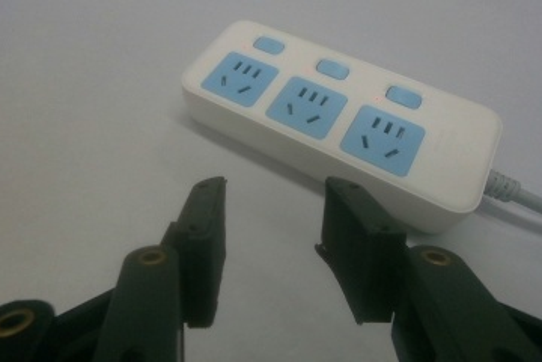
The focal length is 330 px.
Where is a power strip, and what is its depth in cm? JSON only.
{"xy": [334, 113], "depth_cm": 17.2}
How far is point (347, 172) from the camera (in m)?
0.16
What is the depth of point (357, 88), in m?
0.18
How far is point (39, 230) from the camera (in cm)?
17.7
